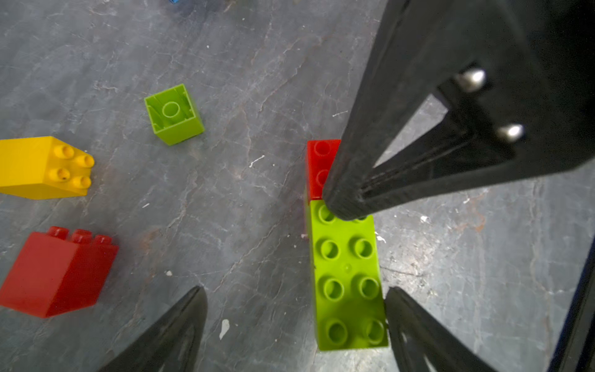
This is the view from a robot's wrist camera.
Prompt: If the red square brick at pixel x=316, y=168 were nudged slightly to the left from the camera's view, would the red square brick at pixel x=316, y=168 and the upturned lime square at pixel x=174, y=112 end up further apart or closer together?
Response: closer together

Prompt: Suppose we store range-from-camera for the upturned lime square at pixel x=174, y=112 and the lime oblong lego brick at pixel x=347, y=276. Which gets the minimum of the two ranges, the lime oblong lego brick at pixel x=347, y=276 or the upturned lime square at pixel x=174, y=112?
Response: the lime oblong lego brick

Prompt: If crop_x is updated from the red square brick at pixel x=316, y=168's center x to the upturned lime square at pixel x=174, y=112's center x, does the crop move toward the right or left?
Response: left

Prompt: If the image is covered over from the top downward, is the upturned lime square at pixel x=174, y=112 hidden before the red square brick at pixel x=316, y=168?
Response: yes

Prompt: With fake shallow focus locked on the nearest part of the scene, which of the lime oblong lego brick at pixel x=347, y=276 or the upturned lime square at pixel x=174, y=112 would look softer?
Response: the upturned lime square

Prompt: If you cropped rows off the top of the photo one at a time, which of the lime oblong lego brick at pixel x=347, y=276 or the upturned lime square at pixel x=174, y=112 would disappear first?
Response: the upturned lime square

